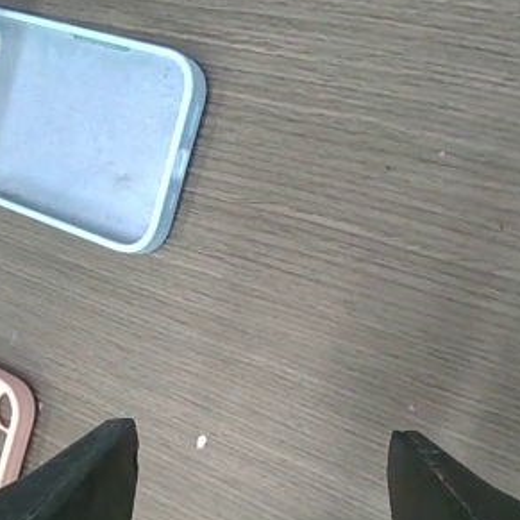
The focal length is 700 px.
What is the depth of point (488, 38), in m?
0.214
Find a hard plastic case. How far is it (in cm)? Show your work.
Location: (58, 122)
Edges: (19, 211), (70, 26)
Size in pixels = √((70 − 19)² + (211 − 26)²) = 192 px
Actual size ≈ 7.7 cm
Distance from the camera = focal length × actual size / size in pixels = 700 × 7.7 / 192 = 28.1 cm
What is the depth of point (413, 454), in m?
0.123
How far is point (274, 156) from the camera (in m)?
0.247
